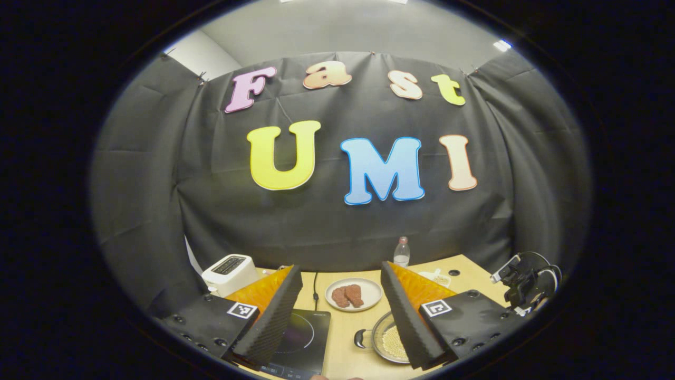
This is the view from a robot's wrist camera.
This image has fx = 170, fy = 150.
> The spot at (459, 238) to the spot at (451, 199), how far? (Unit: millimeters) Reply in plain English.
The distance of the spot at (459, 238) from the spot at (451, 199) is about 262 mm.
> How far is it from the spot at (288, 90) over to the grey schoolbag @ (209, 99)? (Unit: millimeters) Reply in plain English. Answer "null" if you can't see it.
null
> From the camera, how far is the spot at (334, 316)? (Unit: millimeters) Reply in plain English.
The distance from the camera to the spot at (334, 316) is 430 mm.
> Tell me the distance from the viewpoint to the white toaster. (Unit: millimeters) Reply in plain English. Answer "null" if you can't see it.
The white toaster has a depth from the camera of 451 mm.
